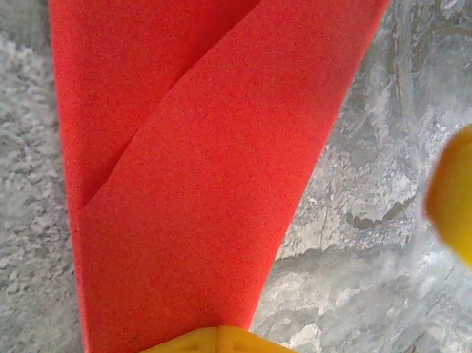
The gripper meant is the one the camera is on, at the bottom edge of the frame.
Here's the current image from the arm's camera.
fingertip aim correction toward the red sheet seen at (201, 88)	0.003 m to the left, 0.062 m up
